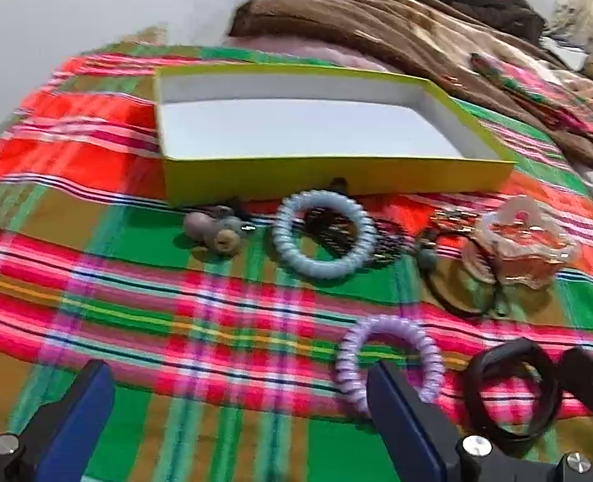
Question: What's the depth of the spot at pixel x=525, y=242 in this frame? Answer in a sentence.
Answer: I'd say 222 millimeters.

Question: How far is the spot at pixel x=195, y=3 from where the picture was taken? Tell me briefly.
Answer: Looks like 1313 millimeters.

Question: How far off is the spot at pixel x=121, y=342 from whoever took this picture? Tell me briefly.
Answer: 156 millimeters from the camera.

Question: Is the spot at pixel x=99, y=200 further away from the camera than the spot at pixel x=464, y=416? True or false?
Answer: True.

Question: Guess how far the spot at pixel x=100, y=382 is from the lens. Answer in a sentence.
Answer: Its depth is about 95 millimeters.

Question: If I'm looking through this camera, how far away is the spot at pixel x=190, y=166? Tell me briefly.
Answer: About 203 millimeters from the camera.

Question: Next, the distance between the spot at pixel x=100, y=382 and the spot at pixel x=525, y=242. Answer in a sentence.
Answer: That's roughly 241 millimeters.

